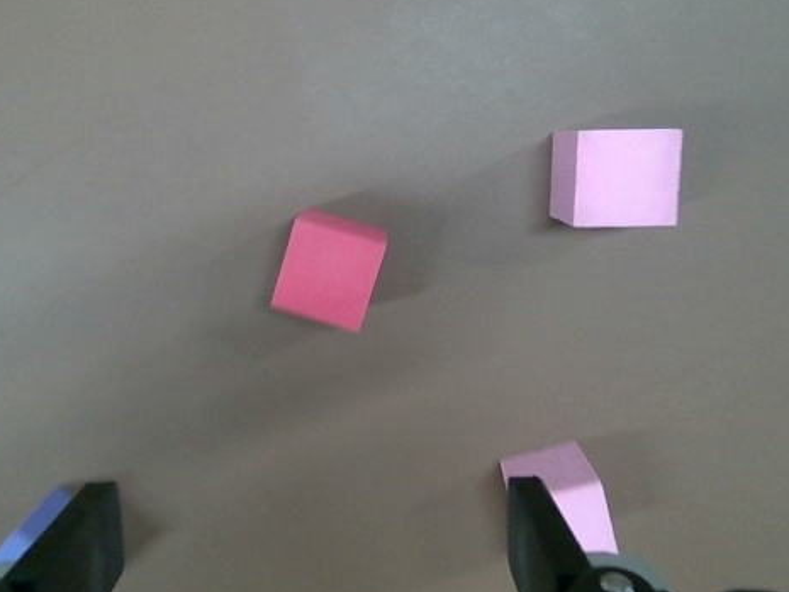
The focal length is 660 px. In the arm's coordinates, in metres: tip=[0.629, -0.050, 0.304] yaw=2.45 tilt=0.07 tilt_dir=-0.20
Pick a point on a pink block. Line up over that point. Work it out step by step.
Pink block: at (335, 253)
Spot straight below the gripper: (366, 282)
Error right in the picture ~ -0.019 m
Error up in the picture ~ 0.018 m
Picture right, in the arm's axes = (cos(yaw), sin(yaw)) = (cos(2.45), sin(2.45)) = (-0.770, 0.638)
Picture up, in the arm's axes = (-sin(yaw), cos(yaw)) = (-0.638, -0.770)
Move = error right * picture right + error up * picture up = -0.019 * (-0.770, 0.638) + 0.018 * (-0.638, -0.770) = (0.003, -0.026) m
Target = tip + move = (0.629, -0.050) + (0.003, -0.026) = (0.632, -0.076) m
Length of the move = sqrt(0.003**2 + (-0.026)**2) = 0.026 m
Already lined up (within 0.02 m)? 0.026 >= 0.02, so no
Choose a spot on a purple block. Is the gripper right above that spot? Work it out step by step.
Purple block: at (562, 465)
Spot straight below the gripper: (366, 282)
Error right in the picture ~ 0.138 m
Error up in the picture ~ -0.144 m
Picture right, in the arm's axes = (cos(yaw), sin(yaw)) = (cos(2.45), sin(2.45)) = (-0.770, 0.638)
Picture up, in the arm's axes = (-sin(yaw), cos(yaw)) = (-0.638, -0.770)
Move = error right * picture right + error up * picture up = 0.138 * (-0.770, 0.638) + (-0.144) * (-0.638, -0.770) = (-0.014, 0.199) m
Target = tip + move = (0.629, -0.050) + (-0.014, 0.199) = (0.615, 0.149) m
Length of the move = sqrt((-0.014)**2 + 0.199**2) = 0.199 m
Lined up (within 0.02 m)? 0.199 >= 0.02, so no
